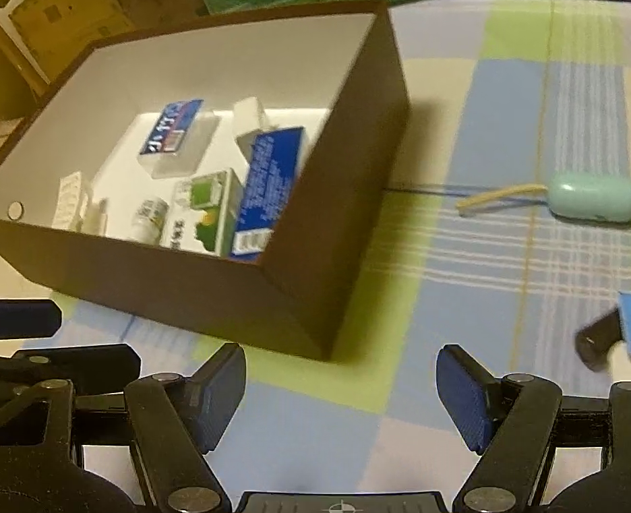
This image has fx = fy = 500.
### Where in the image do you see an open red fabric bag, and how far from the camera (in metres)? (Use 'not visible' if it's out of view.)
not visible

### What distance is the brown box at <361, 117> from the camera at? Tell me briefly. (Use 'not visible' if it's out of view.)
Roughly 0.329 m from the viewpoint.

